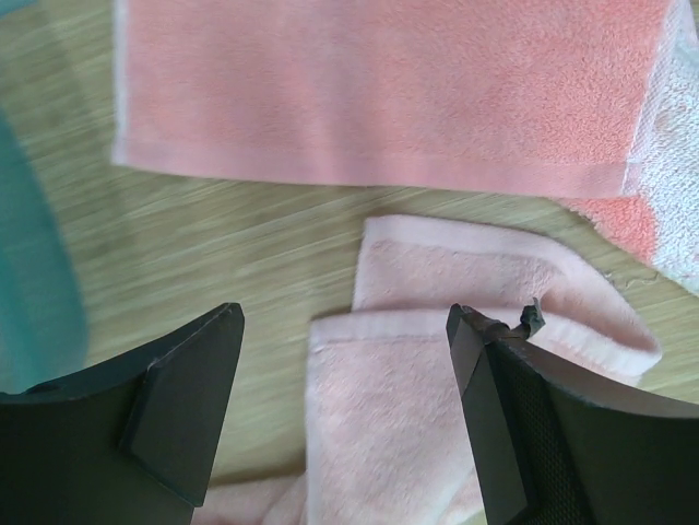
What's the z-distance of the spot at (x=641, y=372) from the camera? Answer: approximately 21.1 cm
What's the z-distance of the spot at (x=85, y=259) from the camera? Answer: approximately 22.6 cm
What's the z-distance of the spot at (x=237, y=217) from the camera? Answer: approximately 21.6 cm
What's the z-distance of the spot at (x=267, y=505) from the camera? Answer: approximately 25.5 cm
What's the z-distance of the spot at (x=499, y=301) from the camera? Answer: approximately 21.8 cm
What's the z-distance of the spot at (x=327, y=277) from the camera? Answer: approximately 22.1 cm
